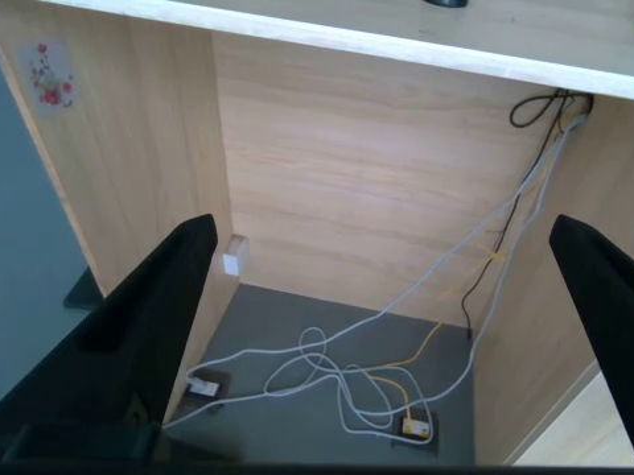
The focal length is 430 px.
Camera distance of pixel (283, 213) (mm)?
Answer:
1144 mm
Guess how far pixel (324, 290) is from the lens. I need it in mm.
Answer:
1304 mm
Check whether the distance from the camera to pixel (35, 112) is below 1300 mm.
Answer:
yes
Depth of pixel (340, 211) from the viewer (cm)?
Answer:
110.2 cm
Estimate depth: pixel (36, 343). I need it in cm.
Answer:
122.0 cm
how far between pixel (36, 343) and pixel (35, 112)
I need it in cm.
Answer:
88.8 cm
